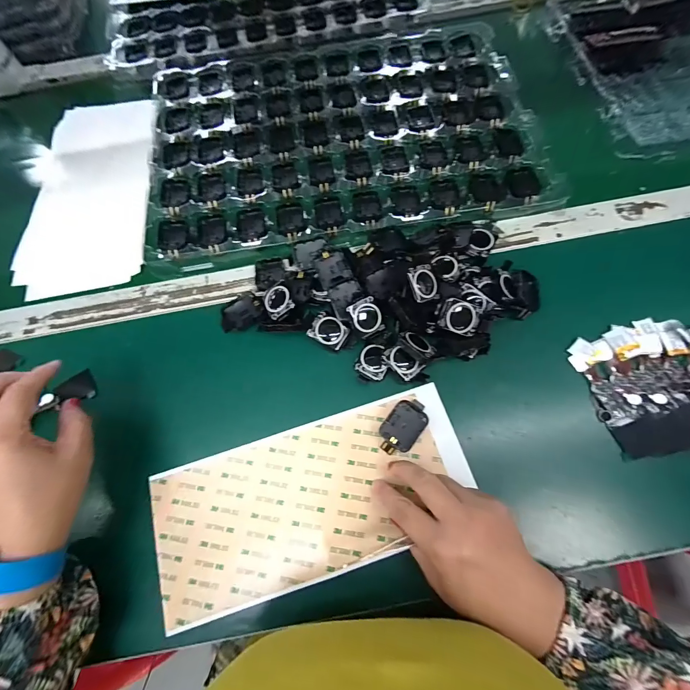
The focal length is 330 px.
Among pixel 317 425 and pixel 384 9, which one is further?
pixel 384 9

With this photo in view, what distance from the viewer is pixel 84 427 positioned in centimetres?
25.9

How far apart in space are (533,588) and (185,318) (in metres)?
0.377

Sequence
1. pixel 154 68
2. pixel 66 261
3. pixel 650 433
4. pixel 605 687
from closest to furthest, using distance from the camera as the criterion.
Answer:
pixel 605 687 < pixel 650 433 < pixel 66 261 < pixel 154 68

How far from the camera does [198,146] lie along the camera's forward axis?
0.431 metres

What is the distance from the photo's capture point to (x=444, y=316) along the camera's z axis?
30.5 centimetres

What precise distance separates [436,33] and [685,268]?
18.28 inches

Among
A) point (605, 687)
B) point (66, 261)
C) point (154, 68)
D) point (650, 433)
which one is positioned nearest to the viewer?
point (605, 687)

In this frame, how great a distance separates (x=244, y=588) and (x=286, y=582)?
35 millimetres

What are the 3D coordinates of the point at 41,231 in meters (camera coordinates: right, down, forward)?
(-0.381, -0.142, 0.410)

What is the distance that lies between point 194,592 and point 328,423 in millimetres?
175

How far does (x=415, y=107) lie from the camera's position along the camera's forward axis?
43.9 centimetres

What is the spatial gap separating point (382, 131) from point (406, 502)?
1.423 ft

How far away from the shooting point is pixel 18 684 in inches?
7.98

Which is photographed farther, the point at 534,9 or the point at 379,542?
the point at 534,9

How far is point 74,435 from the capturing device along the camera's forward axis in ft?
0.824

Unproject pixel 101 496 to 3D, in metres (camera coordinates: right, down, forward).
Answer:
(-0.231, 0.144, 0.311)

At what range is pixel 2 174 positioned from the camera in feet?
1.679

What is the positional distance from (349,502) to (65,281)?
1.478 feet

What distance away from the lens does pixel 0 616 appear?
20.6 centimetres

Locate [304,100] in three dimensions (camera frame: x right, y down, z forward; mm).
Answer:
(-56, -339, 453)

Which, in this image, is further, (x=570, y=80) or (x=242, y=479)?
(x=570, y=80)

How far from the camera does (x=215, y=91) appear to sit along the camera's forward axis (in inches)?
18.20
